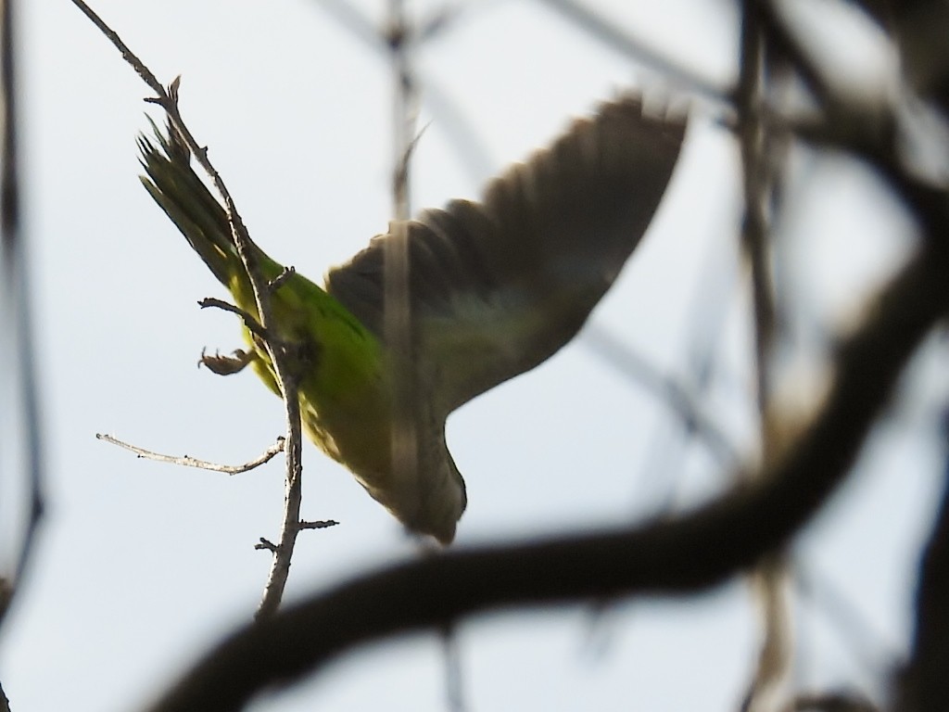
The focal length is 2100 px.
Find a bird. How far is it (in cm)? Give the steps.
Location: (452, 293)
Edges: (213, 369), (676, 160)
Size in pixels = sqrt((676 - 213)**2 + (369 - 160)**2) = 508 px
Real size ~ 22.0 cm
Distance from the camera = focal length * real size / size in pixels = 2100 * 22.0 / 508 = 90.9 cm
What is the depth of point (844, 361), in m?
0.408
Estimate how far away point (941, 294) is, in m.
0.408
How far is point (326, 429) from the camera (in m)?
0.867
